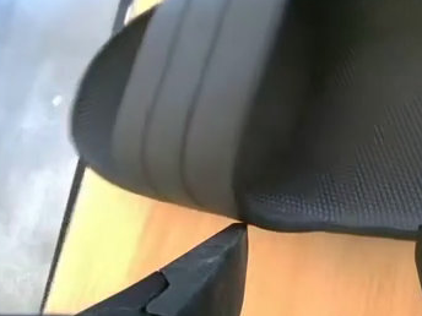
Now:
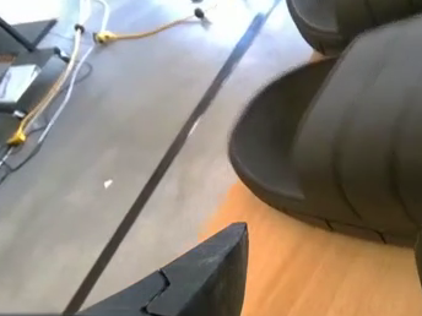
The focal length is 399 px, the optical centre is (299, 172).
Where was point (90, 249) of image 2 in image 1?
[63, 169]
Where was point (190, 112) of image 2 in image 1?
[116, 2]
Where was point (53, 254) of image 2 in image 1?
[29, 181]
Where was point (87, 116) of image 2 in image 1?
[6, 31]
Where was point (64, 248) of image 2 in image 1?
[37, 173]
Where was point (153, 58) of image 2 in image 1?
out of view
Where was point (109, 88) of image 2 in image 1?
out of view
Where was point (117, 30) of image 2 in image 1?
out of view
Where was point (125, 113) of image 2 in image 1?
[46, 18]
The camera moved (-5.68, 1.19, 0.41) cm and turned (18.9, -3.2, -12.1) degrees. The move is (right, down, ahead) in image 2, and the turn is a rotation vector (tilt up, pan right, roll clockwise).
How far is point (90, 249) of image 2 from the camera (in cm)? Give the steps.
Same point in image 1: (63, 169)
Lens distortion: small
With the camera's turn undone = (63, 169) rotated by (-18.9, 3.2, 12.1) degrees = (77, 253)
Parallax in x = 77 - 90 = -13 px
Pixels from centre = 77 - 299 = -222 px
Depth = (focal length * move right - pixels from centre * move ahead) / parallax = (399 * (-5.68) - (-222) * 0.41) / (-13) = (-2266.32 - (-91.02)) / (-13) = -2175.3 / (-13) = 167.3 cm
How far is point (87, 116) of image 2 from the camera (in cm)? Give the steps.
Same point in image 1: (6, 31)
Lens distortion: small
With the camera's turn undone = (6, 31) rotated by (-18.9, 3.2, 12.1) degrees = (78, 121)
Parallax in x = 78 - 87 = -9 px, too small to triangulate
Estimated depth ≈ 221.1 cm
